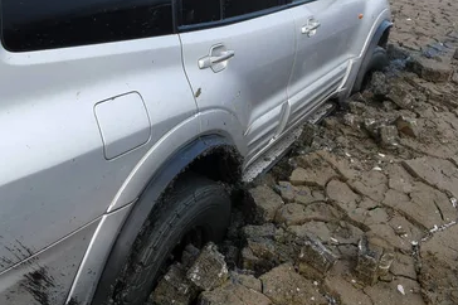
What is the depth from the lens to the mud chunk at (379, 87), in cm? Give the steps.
Edges: (378, 72), (378, 102)
Physical size across the view ≈ 27.2 cm
Size in the image = 102 − 72 = 30 px
Focal length ≈ 480 px
Depth = focal length × physical size / size in the image = 480 × 27.2 / 30 = 435.2 cm
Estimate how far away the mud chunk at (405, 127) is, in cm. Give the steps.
Edges: (395, 126), (419, 126)
Physical size across the view ≈ 18.6 cm
Size in the image = 419 − 395 = 24 px
Depth = focal length × physical size / size in the image = 480 × 18.6 / 24 = 372.0 cm
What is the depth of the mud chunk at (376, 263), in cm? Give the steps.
Edges: (366, 235), (366, 284)
Physical size across the view ≈ 22.9 cm
Size in the image = 284 − 235 = 49 px
Depth = focal length × physical size / size in the image = 480 × 22.9 / 49 = 224.3 cm
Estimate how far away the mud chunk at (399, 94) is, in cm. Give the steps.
Edges: (387, 85), (412, 106)
Physical size across the view ≈ 28.8 cm
Size in the image = √((412 − 387)² + (106 − 85)²) = 33 px
Depth = focal length × physical size / size in the image = 480 × 28.8 / 33 = 418.9 cm
